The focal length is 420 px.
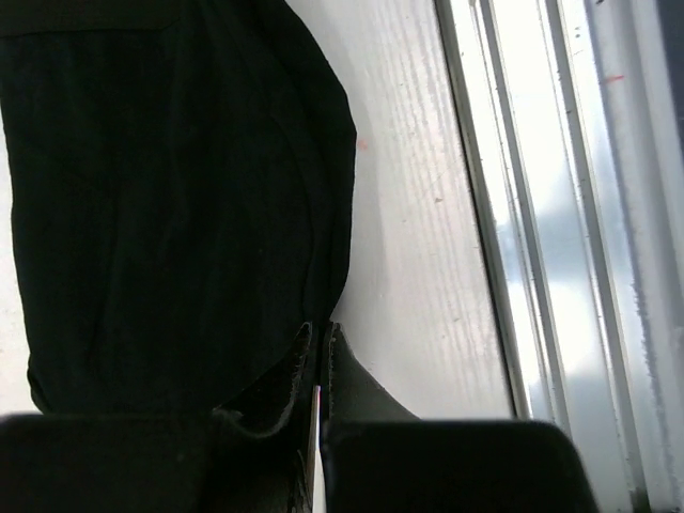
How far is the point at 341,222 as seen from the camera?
19.5 centimetres

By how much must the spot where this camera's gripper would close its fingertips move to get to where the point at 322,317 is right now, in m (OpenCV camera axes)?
(-0.004, 0.002, 0.045)

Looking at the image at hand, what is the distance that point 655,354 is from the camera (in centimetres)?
19.2

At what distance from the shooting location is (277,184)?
19.3cm

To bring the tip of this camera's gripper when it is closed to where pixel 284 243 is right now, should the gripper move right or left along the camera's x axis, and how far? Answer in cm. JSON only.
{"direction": "left", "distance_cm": 2.2}

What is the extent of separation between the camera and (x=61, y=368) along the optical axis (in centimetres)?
20.0

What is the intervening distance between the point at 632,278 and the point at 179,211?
0.214 meters

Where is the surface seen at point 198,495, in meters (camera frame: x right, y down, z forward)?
(-0.011, 0.017, 0.030)

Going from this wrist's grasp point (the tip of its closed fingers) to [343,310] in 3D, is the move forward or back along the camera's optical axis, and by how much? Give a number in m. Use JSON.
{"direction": "forward", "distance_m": 0.059}

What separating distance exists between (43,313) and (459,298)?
20.1cm

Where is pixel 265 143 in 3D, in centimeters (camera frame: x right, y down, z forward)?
(-3.9, -5.4, 19.3)

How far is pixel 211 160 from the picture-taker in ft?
0.641

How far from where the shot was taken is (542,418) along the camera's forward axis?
0.657ft

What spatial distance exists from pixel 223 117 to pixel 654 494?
27.3 centimetres

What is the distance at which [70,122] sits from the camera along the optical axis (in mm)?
196

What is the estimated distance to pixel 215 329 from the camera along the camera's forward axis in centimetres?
19.9

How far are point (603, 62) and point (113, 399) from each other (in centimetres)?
28.0

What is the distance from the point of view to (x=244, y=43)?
0.190m

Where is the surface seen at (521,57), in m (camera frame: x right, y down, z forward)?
(0.080, -0.094, 0.191)

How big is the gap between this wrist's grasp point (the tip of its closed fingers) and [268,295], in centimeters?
5.8

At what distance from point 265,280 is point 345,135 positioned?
78 millimetres

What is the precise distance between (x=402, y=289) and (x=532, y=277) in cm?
6.2
